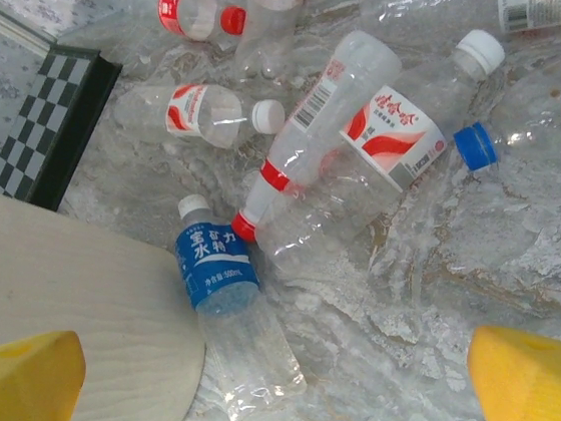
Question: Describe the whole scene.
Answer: Several clear plastic bottles lie scattered on a grey, marbled surface, some with labels and coloured caps. A pale, rounded object covers the lower left, and a black and grey checkered pattern with a dark edge is at the upper left. Two yellow gripper tips show at the lower corners.

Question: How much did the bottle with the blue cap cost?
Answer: Can't tell from the photo.

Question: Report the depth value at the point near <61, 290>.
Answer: Roughly 10.5 inches.

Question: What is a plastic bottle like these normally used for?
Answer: It is normally used for holding drinks.

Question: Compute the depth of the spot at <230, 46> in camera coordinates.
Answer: 19.0 inches or so.

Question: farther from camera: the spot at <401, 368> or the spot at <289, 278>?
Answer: It would be the spot at <289, 278>.

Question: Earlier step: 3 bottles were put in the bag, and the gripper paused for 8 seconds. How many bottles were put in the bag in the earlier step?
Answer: In the earlier step, 3 bottles were put in the bag.

